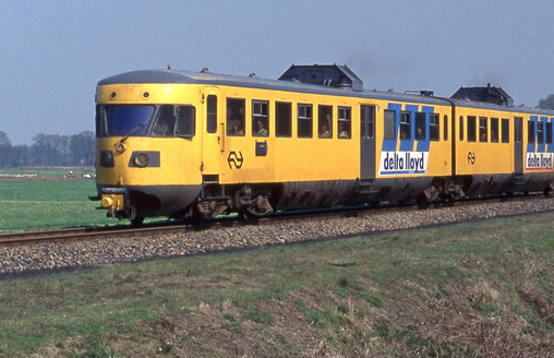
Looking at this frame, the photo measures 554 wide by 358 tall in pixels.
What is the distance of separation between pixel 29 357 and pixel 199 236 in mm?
12055

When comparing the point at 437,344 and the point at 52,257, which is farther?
the point at 52,257

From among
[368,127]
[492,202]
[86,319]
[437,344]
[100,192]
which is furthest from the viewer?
[492,202]

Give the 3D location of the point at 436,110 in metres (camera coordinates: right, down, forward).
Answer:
(5.13, -2.19, 34.22)

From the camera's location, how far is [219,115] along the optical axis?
2429cm

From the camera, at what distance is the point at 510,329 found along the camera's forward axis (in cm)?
1898

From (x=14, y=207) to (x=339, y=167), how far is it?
2875cm

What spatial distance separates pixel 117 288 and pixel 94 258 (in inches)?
175

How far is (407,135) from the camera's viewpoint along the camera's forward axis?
32.7m

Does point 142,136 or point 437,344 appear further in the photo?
point 142,136

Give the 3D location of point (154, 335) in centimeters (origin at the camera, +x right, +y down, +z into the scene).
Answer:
(-149, 192, 1338)

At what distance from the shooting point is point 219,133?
2432cm

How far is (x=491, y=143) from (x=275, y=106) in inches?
545

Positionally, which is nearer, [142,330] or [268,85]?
[142,330]

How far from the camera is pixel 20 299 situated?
595 inches

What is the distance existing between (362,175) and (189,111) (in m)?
8.42

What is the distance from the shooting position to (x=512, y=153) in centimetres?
3962

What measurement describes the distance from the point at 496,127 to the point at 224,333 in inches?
1011

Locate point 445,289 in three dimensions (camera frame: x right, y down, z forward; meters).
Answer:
(3.10, 2.04, 19.58)

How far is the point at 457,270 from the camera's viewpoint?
20.9 m

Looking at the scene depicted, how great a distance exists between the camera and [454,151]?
1399 inches

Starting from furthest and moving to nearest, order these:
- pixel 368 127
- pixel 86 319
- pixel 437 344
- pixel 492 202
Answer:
pixel 492 202
pixel 368 127
pixel 437 344
pixel 86 319

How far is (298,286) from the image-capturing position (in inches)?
673
